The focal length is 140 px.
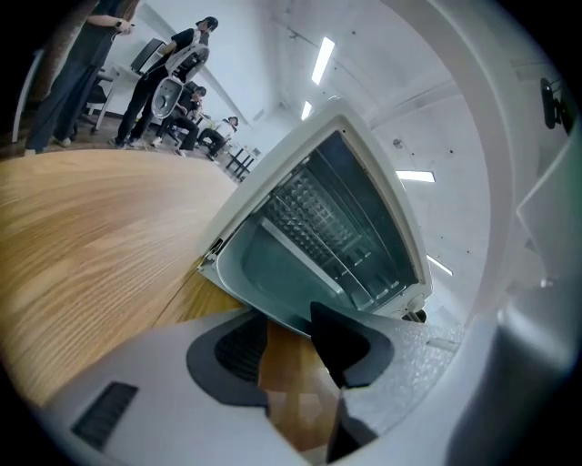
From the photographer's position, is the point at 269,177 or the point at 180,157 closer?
the point at 269,177

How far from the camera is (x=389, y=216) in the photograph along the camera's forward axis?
0.540 ft

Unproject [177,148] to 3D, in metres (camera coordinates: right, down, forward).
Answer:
(-2.010, -1.559, 1.852)

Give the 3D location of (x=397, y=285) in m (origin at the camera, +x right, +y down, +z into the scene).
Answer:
(0.238, 0.111, 0.245)

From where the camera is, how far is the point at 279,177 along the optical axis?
13.5cm

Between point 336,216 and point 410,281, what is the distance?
0.263 meters

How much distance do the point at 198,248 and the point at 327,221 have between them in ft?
1.157

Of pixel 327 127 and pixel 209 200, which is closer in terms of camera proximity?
pixel 327 127

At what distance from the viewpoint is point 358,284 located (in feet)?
1.079

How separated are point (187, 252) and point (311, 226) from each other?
1.088ft

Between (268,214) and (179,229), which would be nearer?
(179,229)

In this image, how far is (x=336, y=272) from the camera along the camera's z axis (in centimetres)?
41.7

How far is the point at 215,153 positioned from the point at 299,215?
12.643 ft

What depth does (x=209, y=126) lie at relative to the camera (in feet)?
8.201

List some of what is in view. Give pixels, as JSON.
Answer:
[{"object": "wire rack", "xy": [313, 214]}, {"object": "door", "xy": [272, 272]}]

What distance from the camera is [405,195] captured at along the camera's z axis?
13.6cm

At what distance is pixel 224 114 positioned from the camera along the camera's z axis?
265.6cm

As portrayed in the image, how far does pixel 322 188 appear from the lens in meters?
0.374
